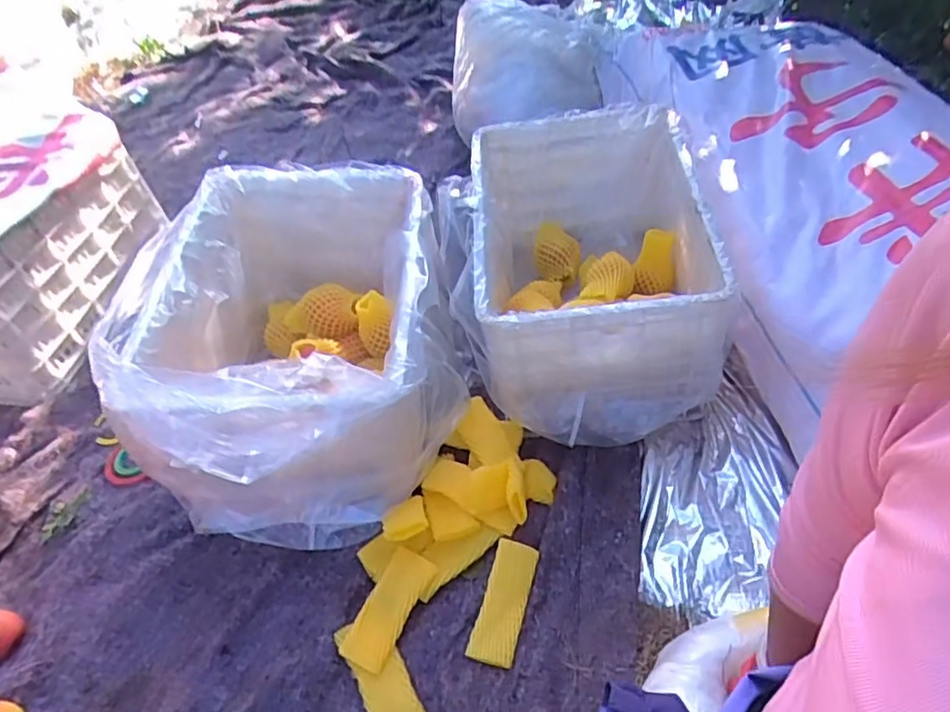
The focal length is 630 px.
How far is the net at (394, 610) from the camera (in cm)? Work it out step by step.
Edge pixels: (420, 555), (354, 667)
Physical size ≈ 16.9 cm
Apparent size = sqrt((420 - 354)^2 + (667 - 555)^2) = 130 px
Distance from the camera = focal length * physical size / apparent size = 630 * 16.9 / 130 = 81.9 cm
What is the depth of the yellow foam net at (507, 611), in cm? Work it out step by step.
Edge pixels: (518, 542), (487, 664)
Physical size ≈ 16.7 cm
Apparent size = sqrt((518 - 487)^2 + (664 - 542)^2) = 126 px
Distance from the camera = focal length * physical size / apparent size = 630 * 16.7 / 126 = 83.5 cm
